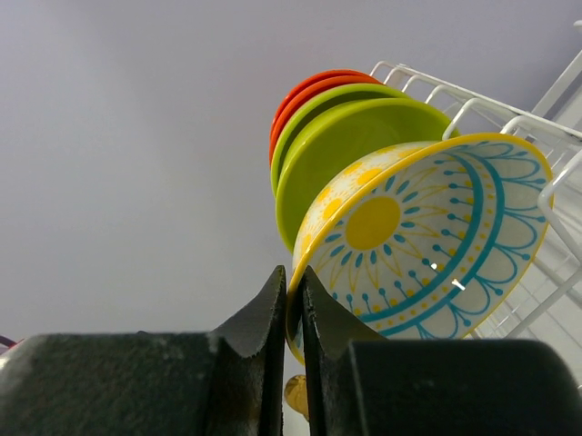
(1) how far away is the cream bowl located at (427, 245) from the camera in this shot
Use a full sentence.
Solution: The camera depth at the cream bowl located at (427, 245) is 194 mm.
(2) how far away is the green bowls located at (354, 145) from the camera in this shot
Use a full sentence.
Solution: The camera depth at the green bowls located at (354, 145) is 191 mm.
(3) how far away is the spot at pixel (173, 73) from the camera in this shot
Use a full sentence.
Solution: The camera depth at the spot at pixel (173, 73) is 412 mm.
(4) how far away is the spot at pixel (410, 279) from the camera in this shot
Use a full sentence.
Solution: The camera depth at the spot at pixel (410, 279) is 198 mm.
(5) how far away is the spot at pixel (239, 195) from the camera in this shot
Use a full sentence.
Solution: The camera depth at the spot at pixel (239, 195) is 504 mm.
